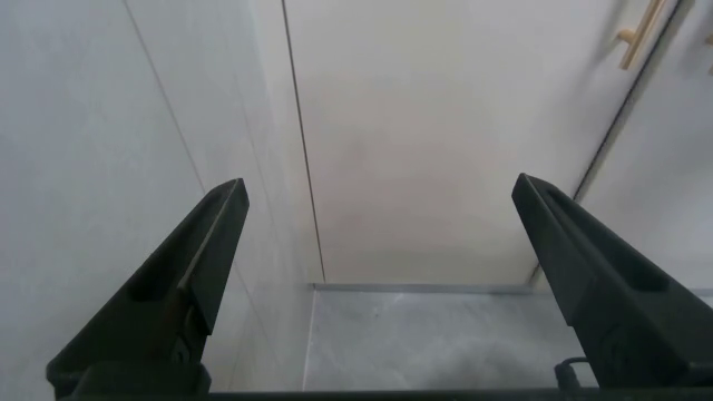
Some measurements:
### How far off is the surface at column 516, row 231 from whoever took this picture?
Roughly 0.613 m

### Of the surface at column 348, row 307 and the surface at column 298, row 261, which has the smaller depth?
The surface at column 298, row 261

### Report the depth value at the surface at column 250, row 176.
Roughly 0.350 m

### Let me know the depth of the surface at column 130, row 234.
Roughly 0.174 m

### Is the camera more than 0.87 m away from the surface at column 468, row 147? (yes/no)
No

